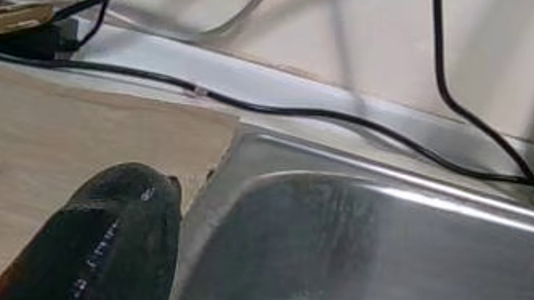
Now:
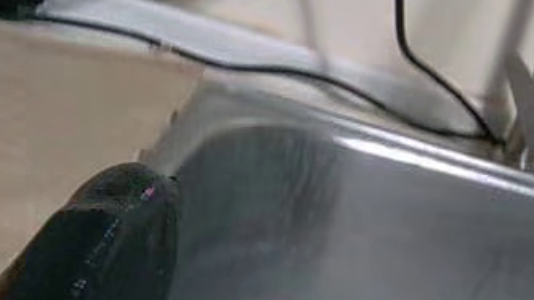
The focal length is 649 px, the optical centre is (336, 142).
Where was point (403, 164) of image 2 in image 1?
[442, 211]
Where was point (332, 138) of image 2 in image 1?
[370, 186]
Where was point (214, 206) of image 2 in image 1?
[249, 261]
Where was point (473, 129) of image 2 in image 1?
[515, 173]
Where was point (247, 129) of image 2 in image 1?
[284, 181]
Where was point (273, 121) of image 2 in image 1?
[310, 171]
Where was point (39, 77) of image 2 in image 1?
[74, 134]
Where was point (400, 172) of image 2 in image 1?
[440, 222]
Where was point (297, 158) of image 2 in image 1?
[334, 208]
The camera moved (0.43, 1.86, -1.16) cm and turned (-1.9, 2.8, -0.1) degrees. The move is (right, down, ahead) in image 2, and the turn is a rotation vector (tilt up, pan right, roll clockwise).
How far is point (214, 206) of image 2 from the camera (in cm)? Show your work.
Same point in image 1: (249, 261)
Lens distortion: small
Without the rotation = (249, 261) rotated by (1.9, -2.8, 0.1) degrees = (217, 240)
Parallax in y = 240 - 206 = 34 px
Pixels from centre = 240 - 142 = 98 px
Depth = (focal length × move down - pixels from centre × move ahead) / parallax = (649 × 1.86 - 98 × (-1.16)) / 34 = (1207.14 - (-113.68)) / 34 = 1320.82 / 34 = 38.8 cm
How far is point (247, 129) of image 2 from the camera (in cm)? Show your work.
Same point in image 1: (284, 181)
Lens distortion: small
Without the rotation = (284, 181) rotated by (1.9, -2.8, 0.1) degrees = (252, 159)
Parallax in y = 159 - 129 = 30 px
Pixels from centre = 159 - 142 = 17 px
Depth = (focal length × move down - pixels from centre × move ahead) / parallax = (649 × 1.86 - 17 × (-1.16)) / 30 = (1207.14 - (-19.72)) / 30 = 1226.86 / 30 = 40.9 cm
